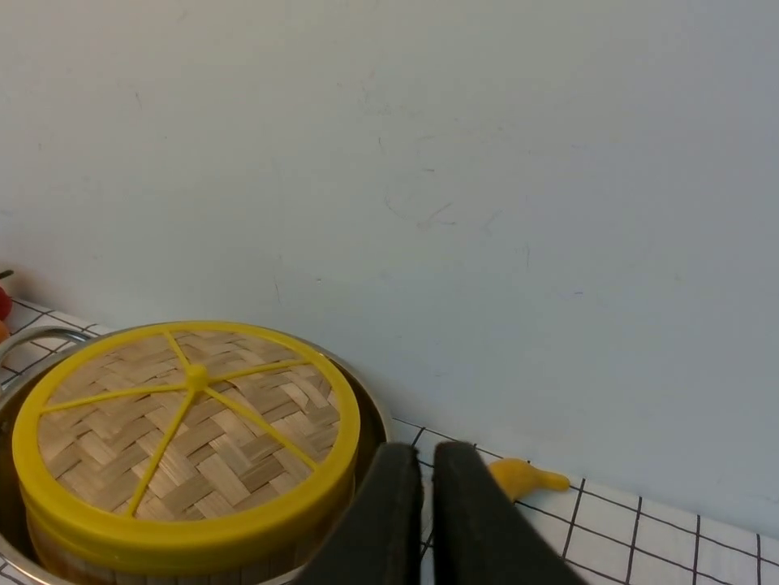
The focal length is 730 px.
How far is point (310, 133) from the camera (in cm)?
57.9
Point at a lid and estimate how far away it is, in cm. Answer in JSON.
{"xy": [188, 425], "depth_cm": 47.1}
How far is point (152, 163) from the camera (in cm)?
63.8
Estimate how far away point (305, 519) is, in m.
0.451
